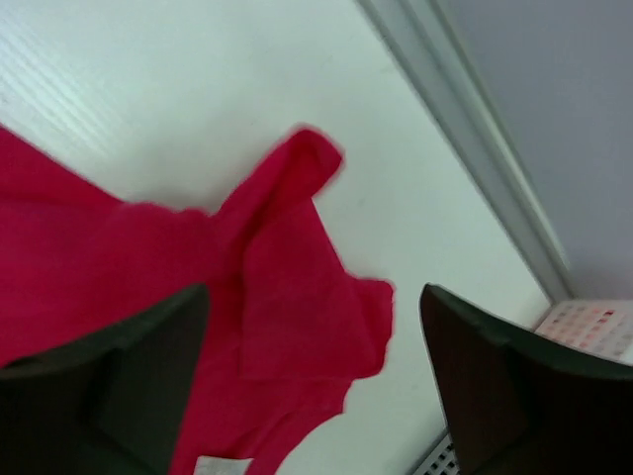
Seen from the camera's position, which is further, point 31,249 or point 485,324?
point 31,249

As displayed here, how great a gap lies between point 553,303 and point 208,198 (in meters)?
0.38

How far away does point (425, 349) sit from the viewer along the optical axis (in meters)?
0.35

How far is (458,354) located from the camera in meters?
0.11

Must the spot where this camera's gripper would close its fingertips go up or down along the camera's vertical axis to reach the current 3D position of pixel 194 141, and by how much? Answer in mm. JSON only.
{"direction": "up", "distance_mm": 80}

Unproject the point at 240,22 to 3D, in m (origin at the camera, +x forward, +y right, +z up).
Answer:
(0.246, -0.046, 0.136)

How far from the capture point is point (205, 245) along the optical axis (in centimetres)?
24.9

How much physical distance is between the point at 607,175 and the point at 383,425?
27.7 cm

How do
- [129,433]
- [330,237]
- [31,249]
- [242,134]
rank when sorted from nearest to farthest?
1. [129,433]
2. [31,249]
3. [242,134]
4. [330,237]

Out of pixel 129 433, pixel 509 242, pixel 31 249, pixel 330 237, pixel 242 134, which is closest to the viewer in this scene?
pixel 129 433

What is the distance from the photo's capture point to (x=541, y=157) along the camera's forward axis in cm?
33.8

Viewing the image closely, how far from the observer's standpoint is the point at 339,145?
11.31 inches

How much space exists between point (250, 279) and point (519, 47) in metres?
0.25

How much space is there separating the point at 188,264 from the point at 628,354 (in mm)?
339

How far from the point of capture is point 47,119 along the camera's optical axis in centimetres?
21.0

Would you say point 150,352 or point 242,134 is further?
point 242,134

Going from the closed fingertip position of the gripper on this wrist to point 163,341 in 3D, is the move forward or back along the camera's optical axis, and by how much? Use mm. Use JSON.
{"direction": "back", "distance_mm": 43}

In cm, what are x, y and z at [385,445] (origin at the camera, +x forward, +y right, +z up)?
(34.7, 6.5, -18.8)

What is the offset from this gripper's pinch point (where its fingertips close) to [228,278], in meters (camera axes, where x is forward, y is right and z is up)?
(0.113, -0.056, -0.008)

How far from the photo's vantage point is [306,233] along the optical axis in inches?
10.69

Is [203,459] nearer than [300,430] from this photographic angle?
Yes

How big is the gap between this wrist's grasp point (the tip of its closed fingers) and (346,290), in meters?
0.15

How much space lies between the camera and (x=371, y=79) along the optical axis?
290 mm

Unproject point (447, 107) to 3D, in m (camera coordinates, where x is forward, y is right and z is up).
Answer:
(0.323, 0.112, 0.107)

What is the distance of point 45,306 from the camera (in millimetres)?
218

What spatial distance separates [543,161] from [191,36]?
0.990 feet

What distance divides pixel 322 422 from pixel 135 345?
0.26 meters
